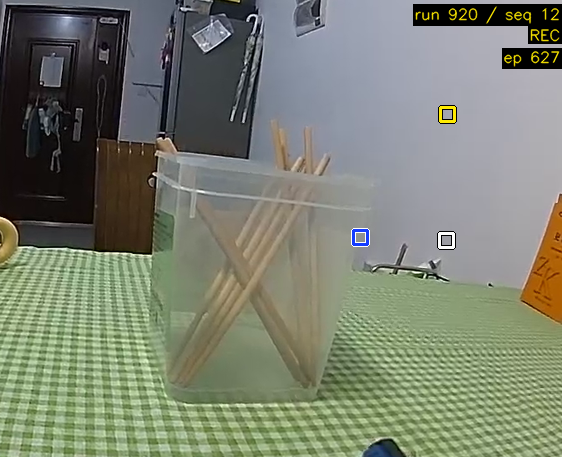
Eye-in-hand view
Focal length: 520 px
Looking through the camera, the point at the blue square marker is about 0.38 m away.
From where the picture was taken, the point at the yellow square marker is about 1.50 m away.
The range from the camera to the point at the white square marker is 1.47 m.
